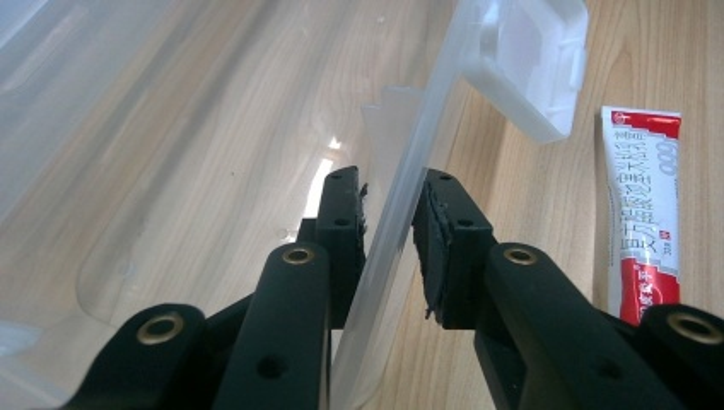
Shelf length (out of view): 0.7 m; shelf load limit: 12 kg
Are the camera and the point at [712, 207] more than 100 millimetres apart?
Yes.
What's the distance from my viewpoint to the point at [103, 299] in millimeters? Number only.
193
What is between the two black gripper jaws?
The edge of a clear plastic container is between the jaws.
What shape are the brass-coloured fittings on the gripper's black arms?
Round rings
Checking: how far is the spot located at [402, 214] from my camera right now in millimeters? Number only.
93
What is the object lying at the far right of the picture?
A red and white tube
I'd like to know the distance between the point at [555, 229] and the spot located at [402, 214]. Measure in millimeters. Number only.
113
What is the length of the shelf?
0.7 m
